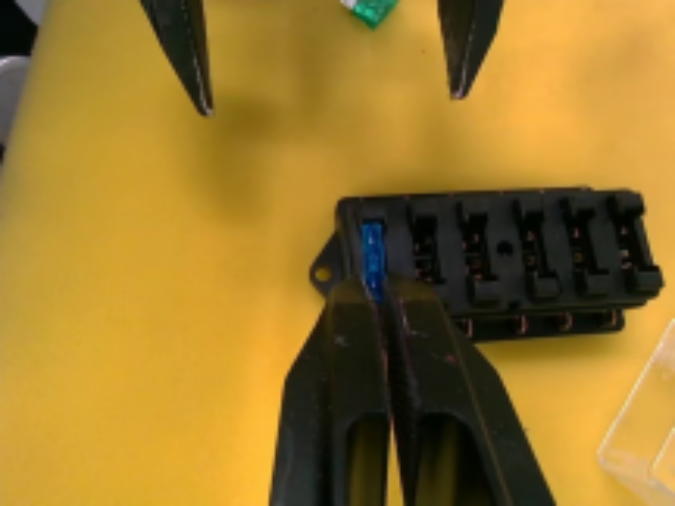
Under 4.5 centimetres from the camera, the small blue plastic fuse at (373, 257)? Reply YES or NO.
NO
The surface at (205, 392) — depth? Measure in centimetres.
13.1 centimetres
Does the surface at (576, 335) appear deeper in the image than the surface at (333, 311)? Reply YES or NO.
YES
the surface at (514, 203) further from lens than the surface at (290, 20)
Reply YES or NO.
NO
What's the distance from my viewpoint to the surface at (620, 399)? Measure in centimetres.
13.3 centimetres
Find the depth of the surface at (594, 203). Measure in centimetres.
12.5 centimetres
